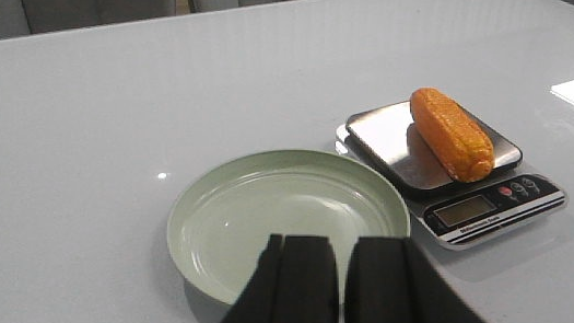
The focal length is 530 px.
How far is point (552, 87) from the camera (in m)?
0.731
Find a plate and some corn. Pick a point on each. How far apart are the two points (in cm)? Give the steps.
Plate: at (288, 192), depth ≈ 50.4 cm
Corn: at (453, 135), depth ≈ 47.6 cm
Difference in the image plane ≈ 15.9 cm
Depth difference = 50.4 - 47.6 = 2.8 cm
Total distance = √(difference in the image plane² + depth difference²) = √(15.9² + 2.8²) = 16.1 cm
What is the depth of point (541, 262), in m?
0.458
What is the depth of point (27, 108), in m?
0.631
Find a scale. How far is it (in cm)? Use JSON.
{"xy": [463, 214], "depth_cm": 46.7}
